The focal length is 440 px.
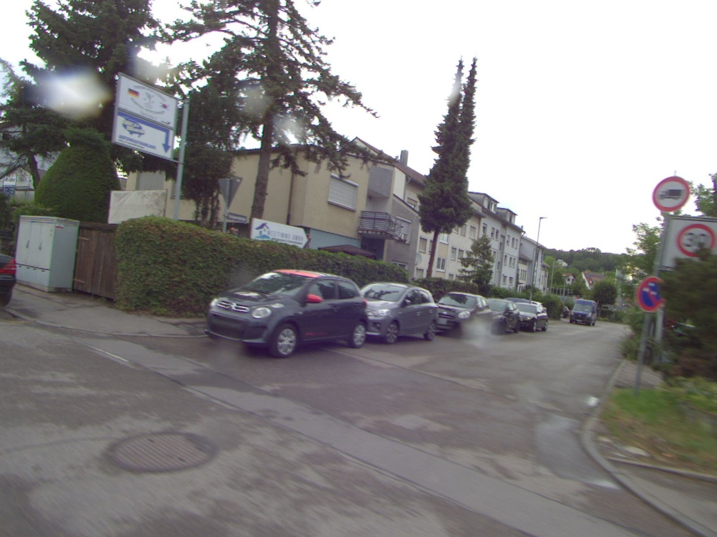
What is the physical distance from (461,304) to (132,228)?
11.5 m

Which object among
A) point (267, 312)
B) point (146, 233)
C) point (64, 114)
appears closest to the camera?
point (267, 312)

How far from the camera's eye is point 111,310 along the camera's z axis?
30.5ft

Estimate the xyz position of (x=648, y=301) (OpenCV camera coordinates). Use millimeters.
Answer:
(4967, 551, 7300)

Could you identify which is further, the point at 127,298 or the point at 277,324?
the point at 127,298

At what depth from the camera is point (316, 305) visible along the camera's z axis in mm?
8043

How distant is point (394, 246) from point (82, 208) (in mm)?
16848

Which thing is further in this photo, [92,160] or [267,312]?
[92,160]

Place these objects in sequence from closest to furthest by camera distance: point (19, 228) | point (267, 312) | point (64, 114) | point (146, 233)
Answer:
point (267, 312), point (146, 233), point (19, 228), point (64, 114)

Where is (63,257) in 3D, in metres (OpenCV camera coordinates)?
(-7.00, -0.25, 10.93)

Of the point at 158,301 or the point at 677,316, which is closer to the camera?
the point at 677,316

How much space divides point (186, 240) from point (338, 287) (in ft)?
11.0

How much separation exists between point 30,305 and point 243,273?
13.2 ft

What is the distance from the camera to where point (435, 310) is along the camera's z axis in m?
12.9

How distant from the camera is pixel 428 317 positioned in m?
12.5

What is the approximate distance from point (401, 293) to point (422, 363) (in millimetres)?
5127

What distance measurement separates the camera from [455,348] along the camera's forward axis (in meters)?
11.3

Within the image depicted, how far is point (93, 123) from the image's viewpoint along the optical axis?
1571cm

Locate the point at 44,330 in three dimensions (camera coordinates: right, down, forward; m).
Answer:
(-4.87, 0.93, 7.11)

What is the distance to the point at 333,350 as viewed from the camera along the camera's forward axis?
860 centimetres

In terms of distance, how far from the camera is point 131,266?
9.55 meters

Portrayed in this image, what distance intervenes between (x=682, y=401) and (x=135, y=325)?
8.92 metres

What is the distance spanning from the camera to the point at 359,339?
9.49 metres
